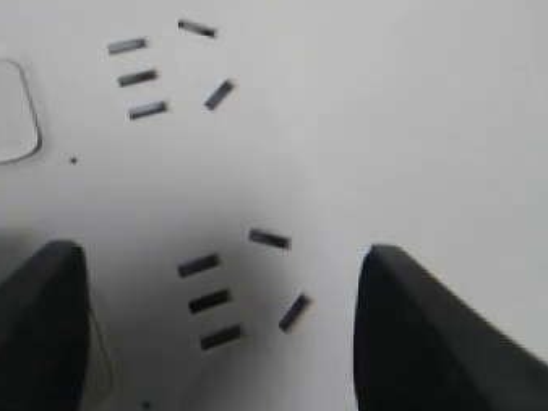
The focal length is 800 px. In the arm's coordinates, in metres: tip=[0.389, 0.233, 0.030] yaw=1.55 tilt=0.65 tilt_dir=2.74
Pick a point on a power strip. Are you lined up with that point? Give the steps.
Power strip: at (102, 187)
Going straight down, the gripper lands at: (190, 340)
Error right in the picture ≈ -0.016 m
Error up in the picture ≈ 0.026 m
Picture right, in the arm's axes = (cos(yaw), sin(yaw)) = (cos(1.55), sin(1.55)) = (0.021, 1.000)
Picture up, in the arm's axes = (-sin(yaw), cos(yaw)) = (-1.000, 0.021)
Move = error right × picture right + error up × picture up = -0.016 × (0.021, 1.000) + 0.026 × (-1.000, 0.021) = (-0.026, -0.015) m
Target = tip + move = (0.389, 0.233) + (-0.026, -0.015) = (0.363, 0.218) m
Distance to move = √((-0.026)² + (-0.015)²) = 0.030 m
Lined up (within 0.02 m)? 0.030 ≥ 0.02, so no
